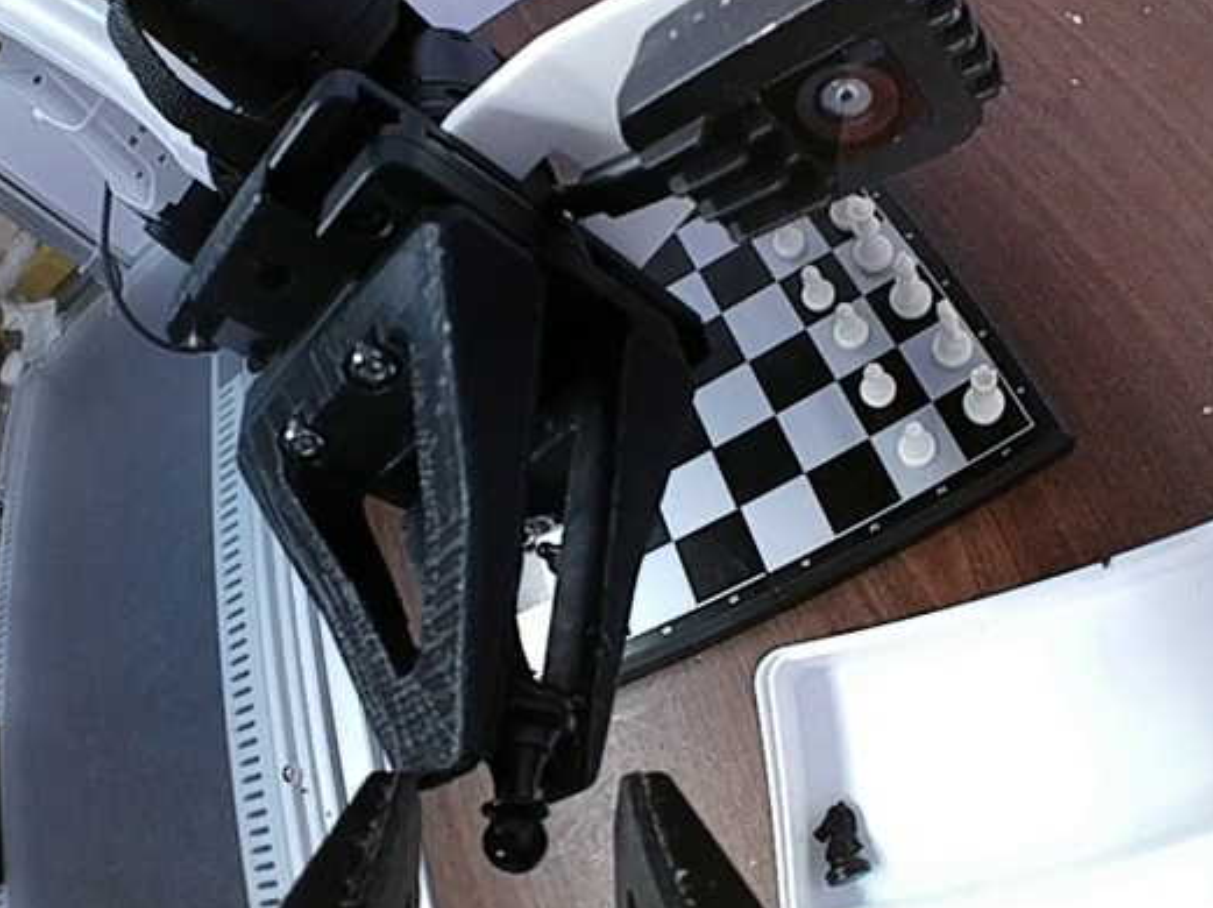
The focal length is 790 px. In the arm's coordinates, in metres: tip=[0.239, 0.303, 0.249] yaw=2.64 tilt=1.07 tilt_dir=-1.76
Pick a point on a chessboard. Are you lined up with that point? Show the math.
Chessboard: pixel (792, 490)
Going straight down, the gripper lands at: (520, 813)
Error right in the picture ≈ 0.012 m
Error up in the picture ≈ 0.133 m
Picture right, in the arm's axes = (cos(yaw), sin(yaw)) = (cos(2.64), sin(2.64)) = (-0.877, 0.481)
Picture up, in the arm's axes = (-sin(yaw), cos(yaw)) = (-0.481, -0.877)
Move = error right * picture right + error up * picture up = 0.012 * (-0.877, 0.481) + 0.133 * (-0.481, -0.877) = (-0.074, -0.111) m
Target = tip + move = (0.239, 0.303) + (-0.074, -0.111) = (0.165, 0.192) m
Distance to move = sqrt((-0.074)^2 + (-0.111)^2) = 0.133 m
Lined up (within 0.02 m)? 0.133 >= 0.02, so no
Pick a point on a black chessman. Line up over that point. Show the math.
Black chessman: pixel (850, 867)
Going straight down, the gripper lands at: (520, 813)
Error right in the picture ≈ 0.014 m
Error up in the picture ≈ -0.024 m
Picture right, in the arm's axes = (cos(yaw), sin(yaw)) = (cos(2.64), sin(2.64)) = (-0.877, 0.481)
Picture up, in the arm's axes = (-sin(yaw), cos(yaw)) = (-0.481, -0.877)
Move = error right * picture right + error up * picture up = 0.014 * (-0.877, 0.481) + (-0.024) * (-0.481, -0.877) = (-0.001, 0.028) m
Target = tip + move = (0.239, 0.303) + (-0.001, 0.028) = (0.238, 0.331) m
Distance to move = sqrt((-0.001)^2 + 0.028^2) = 0.028 m
Lined up to begin with (within 0.02 m)? 0.028 >= 0.02, so no
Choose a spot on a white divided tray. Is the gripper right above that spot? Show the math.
White divided tray: pixel (1032, 746)
Going straight down, the gripper lands at: (520, 813)
Error right in the picture ≈ 0.089 m
Error up in the picture ≈ 0.008 m
Picture right, in the arm's axes = (cos(yaw), sin(yaw)) = (cos(2.64), sin(2.64)) = (-0.877, 0.481)
Picture up, in the arm's axes = (-sin(yaw), cos(yaw)) = (-0.481, -0.877)
Move = error right * picture right + error up * picture up = 0.089 * (-0.877, 0.481) + 0.008 * (-0.481, -0.877) = (-0.082, 0.036) m
Target = tip + move = (0.239, 0.303) + (-0.082, 0.036) = (0.157, 0.339) m
Distance to move = sqrt((-0.082)^2 + 0.036^2) = 0.090 m
Lined up (within 0.02 m)? 0.090 >= 0.02, so no
